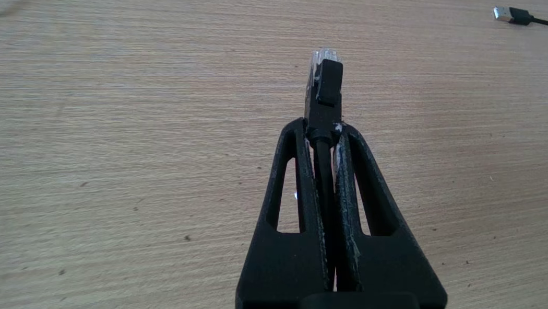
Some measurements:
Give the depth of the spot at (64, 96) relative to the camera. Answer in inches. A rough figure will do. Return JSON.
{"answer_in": 7}
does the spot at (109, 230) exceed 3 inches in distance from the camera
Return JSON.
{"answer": true}
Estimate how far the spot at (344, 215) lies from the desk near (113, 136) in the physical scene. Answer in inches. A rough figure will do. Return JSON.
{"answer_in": 5}
